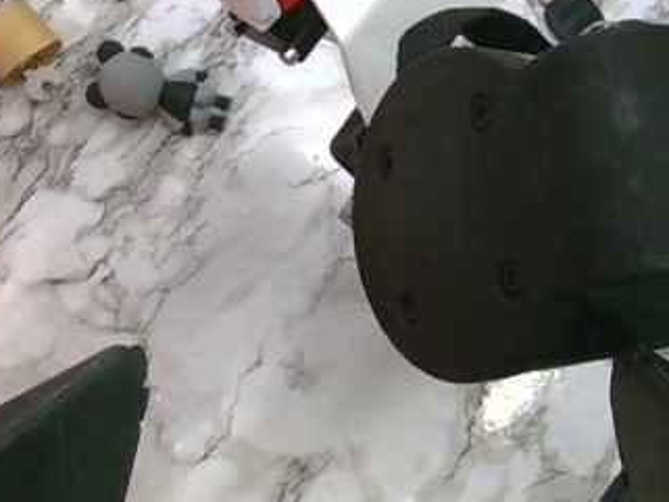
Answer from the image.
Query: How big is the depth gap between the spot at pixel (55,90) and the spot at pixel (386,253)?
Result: 20.6 cm
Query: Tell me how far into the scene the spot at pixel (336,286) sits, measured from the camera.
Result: 36.3 cm
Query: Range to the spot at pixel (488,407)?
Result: 36.1 cm
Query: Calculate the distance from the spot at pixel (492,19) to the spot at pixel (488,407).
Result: 22.6 cm
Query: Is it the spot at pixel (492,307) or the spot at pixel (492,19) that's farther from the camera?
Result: the spot at pixel (492,19)
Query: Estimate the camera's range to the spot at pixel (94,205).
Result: 35.8 cm
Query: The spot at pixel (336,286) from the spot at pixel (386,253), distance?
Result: 20.9 cm
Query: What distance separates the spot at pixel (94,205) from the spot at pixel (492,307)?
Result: 26.3 cm
